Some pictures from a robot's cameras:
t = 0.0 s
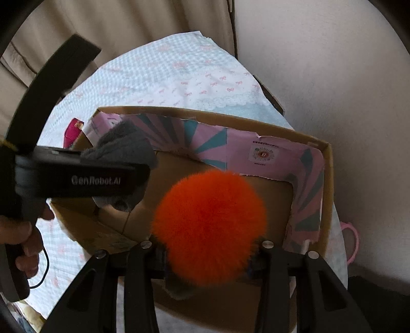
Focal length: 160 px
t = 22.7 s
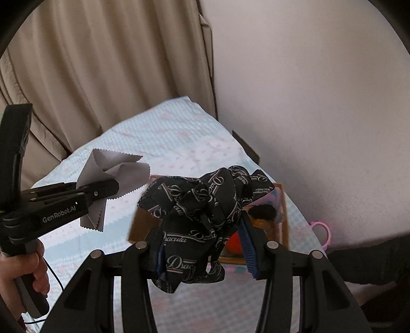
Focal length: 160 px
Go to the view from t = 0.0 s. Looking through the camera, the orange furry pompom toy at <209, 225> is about 7.8 cm away.
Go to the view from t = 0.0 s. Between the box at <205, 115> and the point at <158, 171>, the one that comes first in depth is the box at <205, 115>.
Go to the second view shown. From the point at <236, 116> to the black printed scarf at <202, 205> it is 69.4 cm.
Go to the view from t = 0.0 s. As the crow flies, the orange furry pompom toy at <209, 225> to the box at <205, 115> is 9.6 cm.
